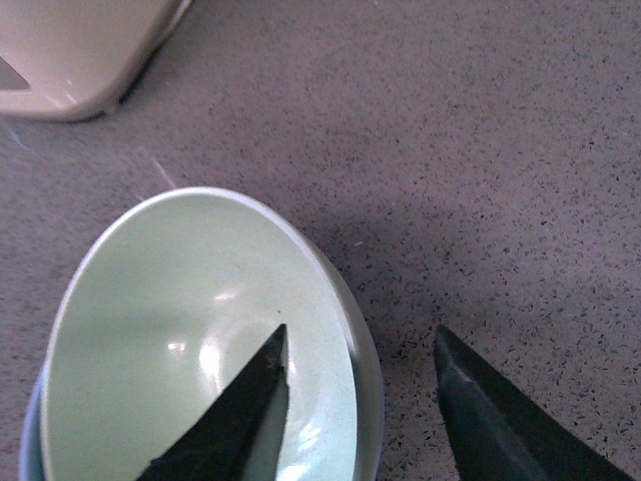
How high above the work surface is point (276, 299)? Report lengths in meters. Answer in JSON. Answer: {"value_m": 0.019}
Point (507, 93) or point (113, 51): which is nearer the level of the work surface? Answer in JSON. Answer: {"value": "point (507, 93)"}
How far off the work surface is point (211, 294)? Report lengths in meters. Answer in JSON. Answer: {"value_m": 0.026}
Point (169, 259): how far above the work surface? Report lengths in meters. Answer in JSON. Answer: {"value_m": 0.056}
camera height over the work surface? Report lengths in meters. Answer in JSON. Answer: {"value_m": 0.192}
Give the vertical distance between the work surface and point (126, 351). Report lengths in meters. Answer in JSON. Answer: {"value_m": 0.040}
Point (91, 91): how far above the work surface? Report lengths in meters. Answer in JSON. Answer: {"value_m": 0.028}
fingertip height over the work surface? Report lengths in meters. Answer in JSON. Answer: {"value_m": 0.091}
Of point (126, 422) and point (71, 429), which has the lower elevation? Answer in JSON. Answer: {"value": "point (126, 422)"}
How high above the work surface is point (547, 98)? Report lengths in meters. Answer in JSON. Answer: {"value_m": 0.000}
